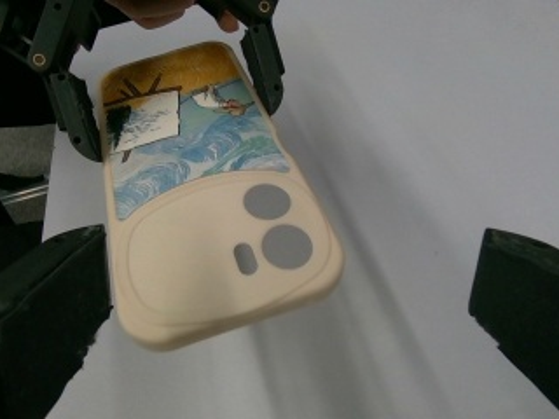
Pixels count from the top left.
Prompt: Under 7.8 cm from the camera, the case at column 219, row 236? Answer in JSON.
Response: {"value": false}

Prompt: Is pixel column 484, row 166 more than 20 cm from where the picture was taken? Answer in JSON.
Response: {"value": true}

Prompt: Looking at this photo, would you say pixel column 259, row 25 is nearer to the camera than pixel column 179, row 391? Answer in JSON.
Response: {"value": true}

